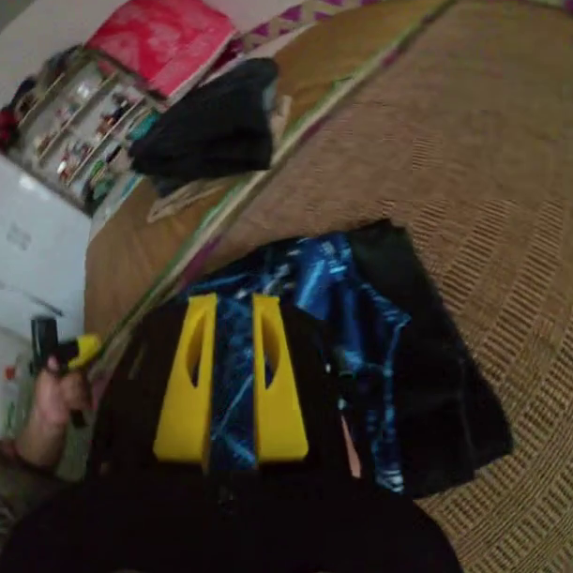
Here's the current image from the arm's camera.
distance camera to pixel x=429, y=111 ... 35.0 cm.
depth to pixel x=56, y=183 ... 172.9 cm.
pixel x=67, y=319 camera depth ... 190.4 cm.
